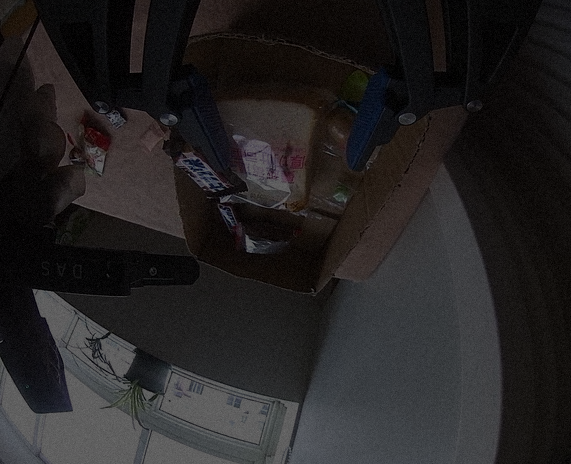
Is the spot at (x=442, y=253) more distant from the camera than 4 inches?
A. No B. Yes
B
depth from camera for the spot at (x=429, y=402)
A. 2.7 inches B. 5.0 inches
B
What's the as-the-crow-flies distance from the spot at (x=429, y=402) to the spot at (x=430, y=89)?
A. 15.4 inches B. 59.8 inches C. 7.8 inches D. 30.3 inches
C
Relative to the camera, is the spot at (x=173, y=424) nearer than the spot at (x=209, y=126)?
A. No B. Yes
A
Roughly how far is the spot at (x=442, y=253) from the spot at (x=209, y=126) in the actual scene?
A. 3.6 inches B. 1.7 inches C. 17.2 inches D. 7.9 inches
D
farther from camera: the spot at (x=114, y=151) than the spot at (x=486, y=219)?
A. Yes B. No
A
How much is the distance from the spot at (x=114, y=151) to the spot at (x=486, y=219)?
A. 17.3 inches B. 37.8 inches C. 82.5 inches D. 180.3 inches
A
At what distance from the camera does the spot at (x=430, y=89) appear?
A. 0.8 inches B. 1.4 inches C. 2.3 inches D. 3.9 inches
C
